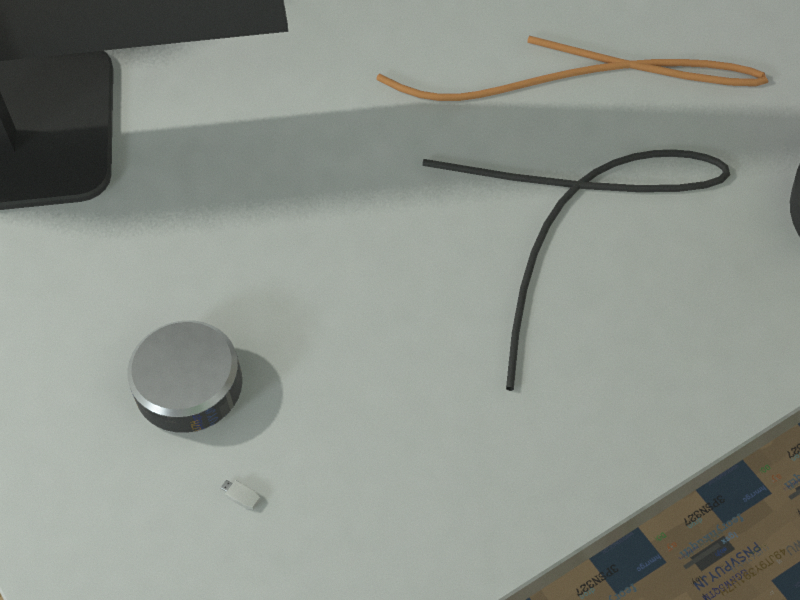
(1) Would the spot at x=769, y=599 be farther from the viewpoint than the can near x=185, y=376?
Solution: yes
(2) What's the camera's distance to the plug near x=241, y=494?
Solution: Looking through the camera, the plug near x=241, y=494 is about 1.2 metres away.
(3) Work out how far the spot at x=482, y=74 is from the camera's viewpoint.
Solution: Looking through the camera, the spot at x=482, y=74 is about 1.4 metres away.
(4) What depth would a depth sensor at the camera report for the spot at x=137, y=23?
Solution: The spot at x=137, y=23 appears at a camera distance of 1.3 metres.
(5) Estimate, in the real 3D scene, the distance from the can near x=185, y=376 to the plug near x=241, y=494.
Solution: Between the can near x=185, y=376 and the plug near x=241, y=494, the distance is 0.1 metres.
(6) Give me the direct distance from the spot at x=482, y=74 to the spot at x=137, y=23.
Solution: The spot at x=482, y=74 and the spot at x=137, y=23 are 0.3 metres apart.
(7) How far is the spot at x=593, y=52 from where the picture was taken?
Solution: Looking through the camera, the spot at x=593, y=52 is about 1.4 metres away.
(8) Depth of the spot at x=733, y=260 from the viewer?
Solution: The spot at x=733, y=260 has a depth from the camera of 1.3 metres.
